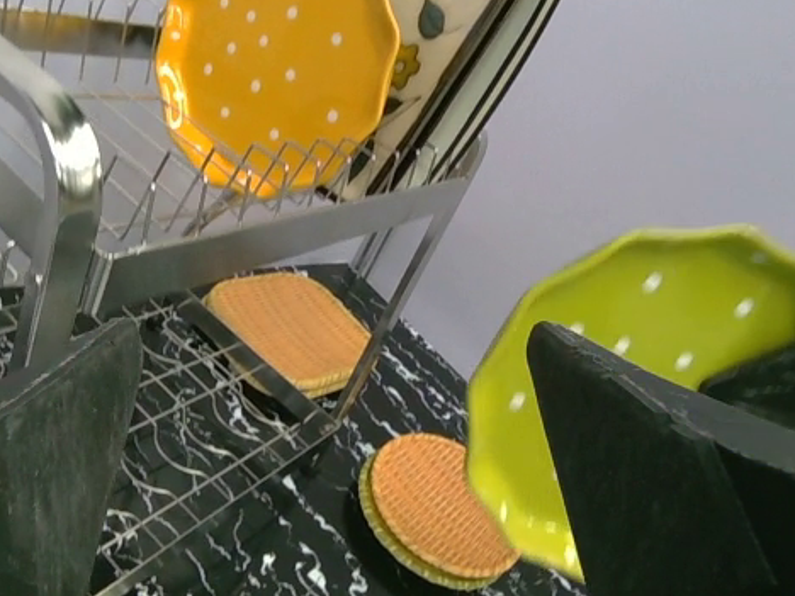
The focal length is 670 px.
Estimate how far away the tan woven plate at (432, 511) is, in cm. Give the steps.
Real span ≈ 17.0 cm
Edges: (400, 436), (469, 578)
Apparent span = √((469 - 400)² + (578 - 436)²) = 158 px
Depth = focal length · real span / apparent span = 670 · 17.0 / 158 = 72.1 cm
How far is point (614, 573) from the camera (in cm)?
10.6
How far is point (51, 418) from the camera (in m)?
0.10
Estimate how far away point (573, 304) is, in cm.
31.2
